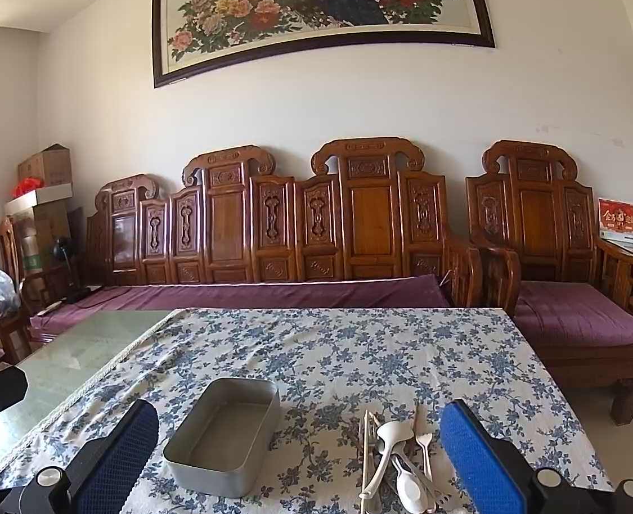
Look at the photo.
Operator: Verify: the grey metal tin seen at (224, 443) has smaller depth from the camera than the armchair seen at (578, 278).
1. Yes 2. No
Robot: 1
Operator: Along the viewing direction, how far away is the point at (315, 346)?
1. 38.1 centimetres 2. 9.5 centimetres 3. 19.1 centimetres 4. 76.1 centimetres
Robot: 4
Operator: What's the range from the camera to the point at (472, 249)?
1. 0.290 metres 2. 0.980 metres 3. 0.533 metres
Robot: 2
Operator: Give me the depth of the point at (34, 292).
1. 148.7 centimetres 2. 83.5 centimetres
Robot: 1
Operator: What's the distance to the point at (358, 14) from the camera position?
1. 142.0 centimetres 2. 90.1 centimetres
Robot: 1
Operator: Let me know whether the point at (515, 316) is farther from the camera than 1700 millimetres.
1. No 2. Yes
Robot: 1
